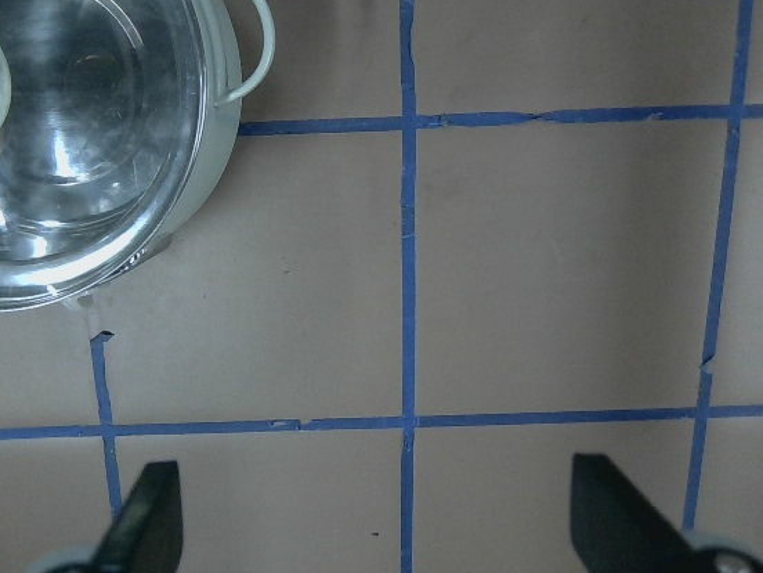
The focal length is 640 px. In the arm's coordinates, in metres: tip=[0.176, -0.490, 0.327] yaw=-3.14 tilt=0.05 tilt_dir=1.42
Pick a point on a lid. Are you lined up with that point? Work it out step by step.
Lid: at (42, 78)
Spot straight below the gripper: (343, 247)
Offset right in the image ≈ -0.198 m
Offset up in the image ≈ 0.125 m
Image right, in the arm's axes = (cos(yaw), sin(yaw)) = (cos(-3.14), sin(-3.14)) = (-1.000, -0.002)
Image up, in the arm's axes = (-sin(yaw), cos(yaw)) = (0.002, -1.000)
Move = offset right · image right + offset up · image up = -0.198 · (-1.000, -0.002) + 0.125 · (0.002, -1.000) = (0.198, -0.125) m
Target = tip + move = (0.176, -0.490) + (0.198, -0.125) = (0.374, -0.615) m
Distance to move = √(0.198² + (-0.125)²) = 0.234 m
Lined up (within 0.02 m)? 0.234 ≥ 0.02, so no
